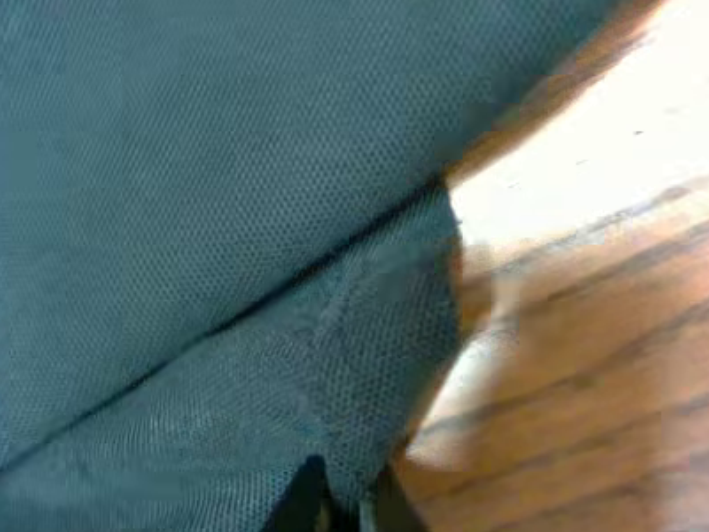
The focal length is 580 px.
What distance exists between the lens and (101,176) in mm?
107

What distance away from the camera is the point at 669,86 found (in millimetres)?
89

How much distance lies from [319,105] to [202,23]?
27mm

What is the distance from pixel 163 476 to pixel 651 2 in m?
0.114

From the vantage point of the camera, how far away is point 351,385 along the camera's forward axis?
9.5 cm

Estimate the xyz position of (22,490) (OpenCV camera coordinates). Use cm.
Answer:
(-6.6, 4.5, 11.1)

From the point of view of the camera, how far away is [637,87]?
90mm

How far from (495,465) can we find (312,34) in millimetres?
76

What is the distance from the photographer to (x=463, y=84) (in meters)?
0.088

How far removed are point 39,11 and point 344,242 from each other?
0.242 ft

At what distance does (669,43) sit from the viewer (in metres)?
0.089

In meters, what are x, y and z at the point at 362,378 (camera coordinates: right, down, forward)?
(0.001, 0.019, 0.094)

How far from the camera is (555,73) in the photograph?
93mm

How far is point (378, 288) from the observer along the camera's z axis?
9.6 cm

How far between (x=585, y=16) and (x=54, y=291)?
0.105 metres

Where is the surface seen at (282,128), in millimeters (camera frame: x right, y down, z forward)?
(-12, -23, 96)

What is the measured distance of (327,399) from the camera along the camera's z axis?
0.315 feet
